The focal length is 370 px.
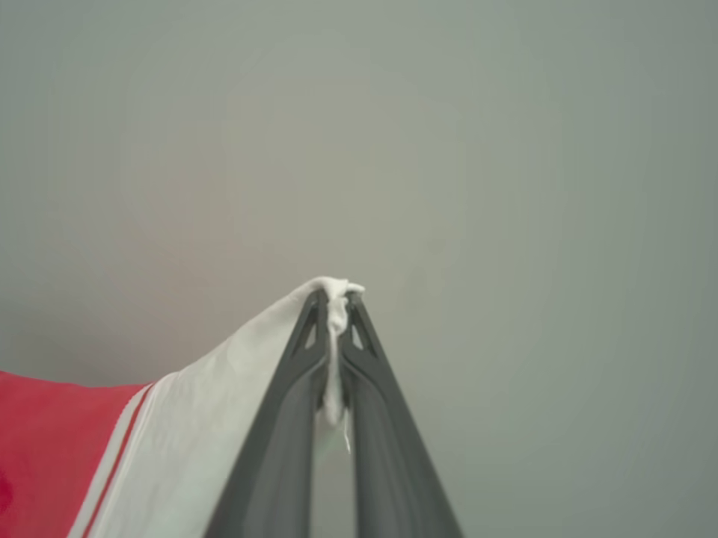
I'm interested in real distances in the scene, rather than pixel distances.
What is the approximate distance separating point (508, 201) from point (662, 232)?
0.115m

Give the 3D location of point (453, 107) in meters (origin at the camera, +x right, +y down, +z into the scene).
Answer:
(0.069, -0.119, 0.277)

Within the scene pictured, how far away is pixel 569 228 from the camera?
0.299m

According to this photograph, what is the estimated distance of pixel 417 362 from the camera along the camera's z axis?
1.200ft

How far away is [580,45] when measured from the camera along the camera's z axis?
0.255 meters

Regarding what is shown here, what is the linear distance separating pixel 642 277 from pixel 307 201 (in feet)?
0.903

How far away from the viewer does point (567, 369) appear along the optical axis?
34.3 centimetres

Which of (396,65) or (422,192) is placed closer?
(396,65)

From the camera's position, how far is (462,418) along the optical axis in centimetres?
37.5

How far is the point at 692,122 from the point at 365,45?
23.6cm

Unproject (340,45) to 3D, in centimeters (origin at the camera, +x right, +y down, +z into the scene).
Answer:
(-1.4, -16.9, 27.5)

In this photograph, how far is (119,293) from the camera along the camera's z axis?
388mm

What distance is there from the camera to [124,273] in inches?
15.10

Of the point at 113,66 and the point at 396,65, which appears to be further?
the point at 113,66

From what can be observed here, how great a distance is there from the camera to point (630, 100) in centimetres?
26.5

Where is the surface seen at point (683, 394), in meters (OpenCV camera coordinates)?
(0.276, 0.108, 0.331)

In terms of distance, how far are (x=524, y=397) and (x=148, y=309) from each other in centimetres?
40.1

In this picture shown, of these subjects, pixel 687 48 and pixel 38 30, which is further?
pixel 38 30

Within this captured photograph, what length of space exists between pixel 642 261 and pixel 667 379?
112 millimetres

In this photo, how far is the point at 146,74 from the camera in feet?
0.977

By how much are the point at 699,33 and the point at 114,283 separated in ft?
1.799
